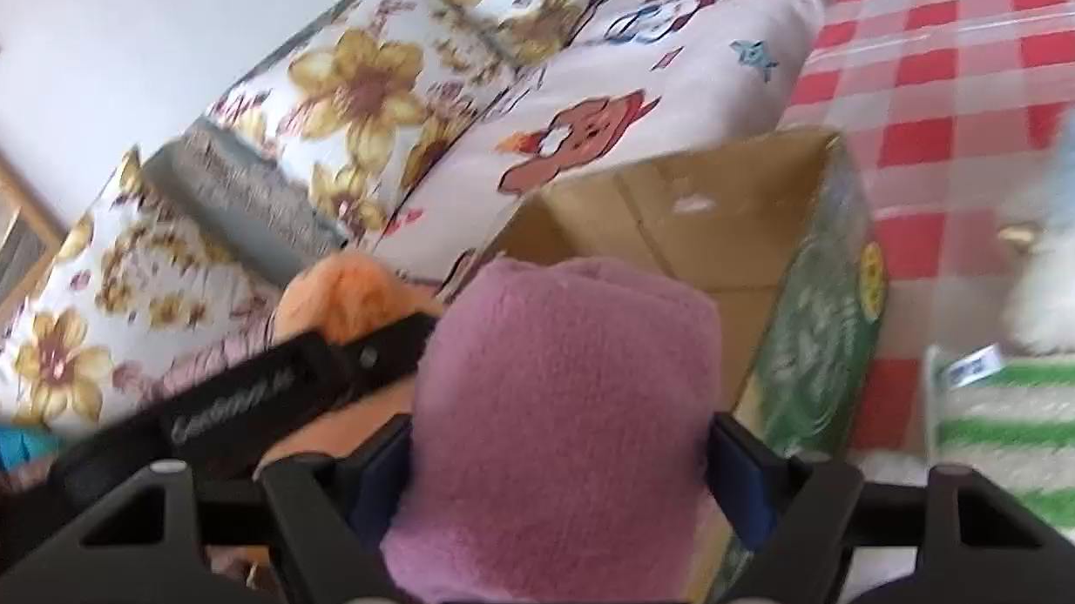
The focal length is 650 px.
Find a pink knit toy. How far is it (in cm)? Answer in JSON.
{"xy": [565, 395], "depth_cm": 11.0}
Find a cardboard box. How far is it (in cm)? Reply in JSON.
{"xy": [764, 223], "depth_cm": 32.8}
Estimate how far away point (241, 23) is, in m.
1.183
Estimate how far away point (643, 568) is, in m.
0.106
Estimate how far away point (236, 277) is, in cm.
93.2
